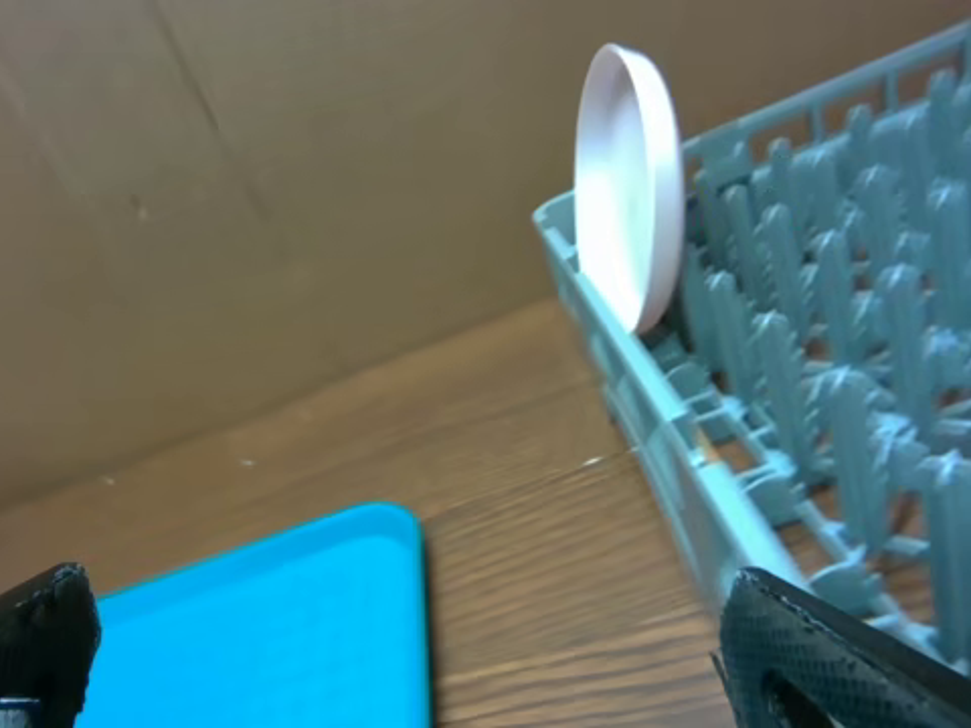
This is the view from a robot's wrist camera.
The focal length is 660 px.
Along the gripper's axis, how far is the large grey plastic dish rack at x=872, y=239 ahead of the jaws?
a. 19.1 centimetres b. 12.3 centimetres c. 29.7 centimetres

c

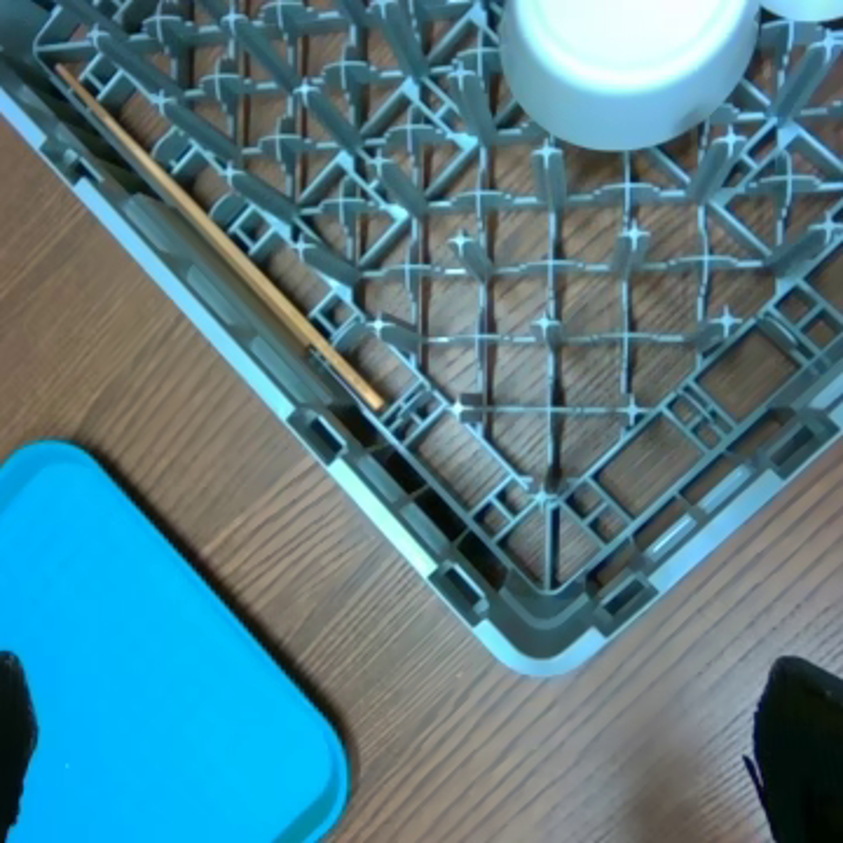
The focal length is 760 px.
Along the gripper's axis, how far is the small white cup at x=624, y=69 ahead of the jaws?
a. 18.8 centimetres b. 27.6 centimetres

b

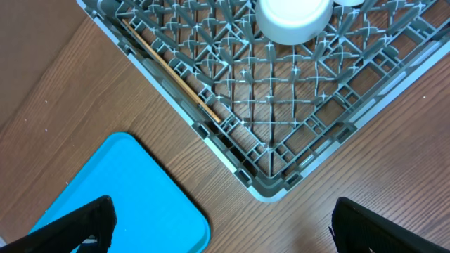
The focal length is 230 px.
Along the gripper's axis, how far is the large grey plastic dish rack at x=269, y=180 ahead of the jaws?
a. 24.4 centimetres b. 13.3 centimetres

a

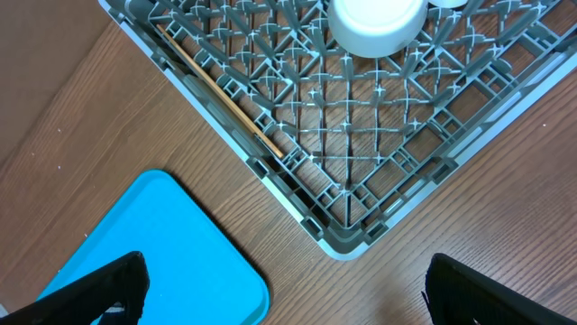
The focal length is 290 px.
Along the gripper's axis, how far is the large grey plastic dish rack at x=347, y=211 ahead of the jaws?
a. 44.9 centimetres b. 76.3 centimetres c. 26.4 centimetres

c

